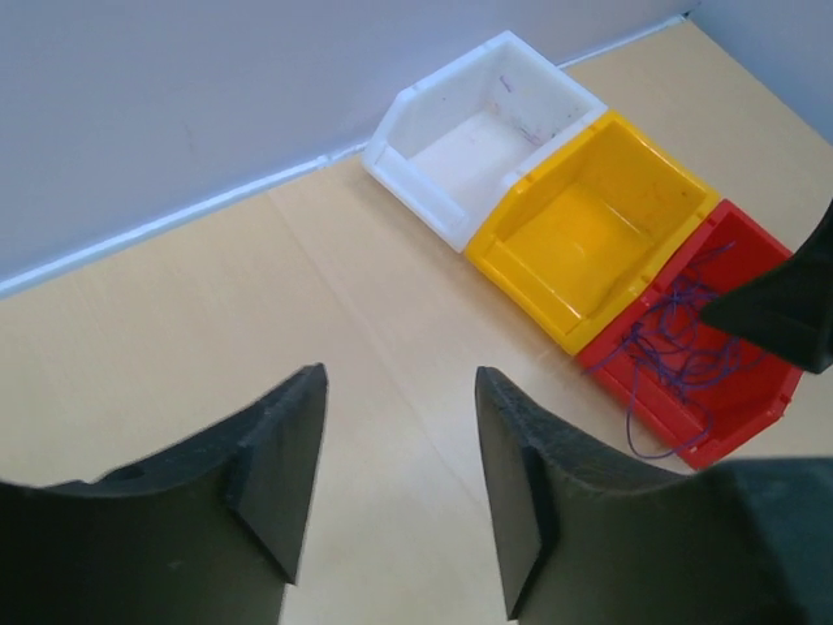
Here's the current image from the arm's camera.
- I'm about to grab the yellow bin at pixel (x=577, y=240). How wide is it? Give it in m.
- approx. 0.116 m
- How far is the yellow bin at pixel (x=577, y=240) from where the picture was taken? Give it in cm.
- approx. 45.6 cm
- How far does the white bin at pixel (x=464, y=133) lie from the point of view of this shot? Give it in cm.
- approx. 48.7 cm
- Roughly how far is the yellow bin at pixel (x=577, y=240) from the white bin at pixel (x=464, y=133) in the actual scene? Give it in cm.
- approx. 14.9 cm
